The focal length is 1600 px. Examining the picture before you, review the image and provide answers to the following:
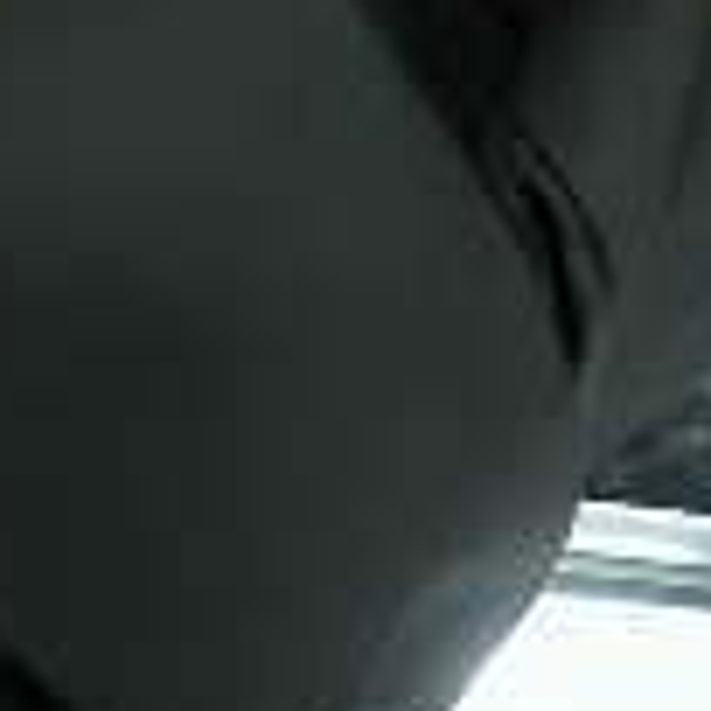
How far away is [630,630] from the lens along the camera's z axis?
1.226 feet

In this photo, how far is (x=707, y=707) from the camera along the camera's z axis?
0.380 m

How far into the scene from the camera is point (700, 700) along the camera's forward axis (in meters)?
0.380

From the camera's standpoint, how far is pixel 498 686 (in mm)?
381

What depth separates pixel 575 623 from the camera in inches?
14.70

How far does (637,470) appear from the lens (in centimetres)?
35.9
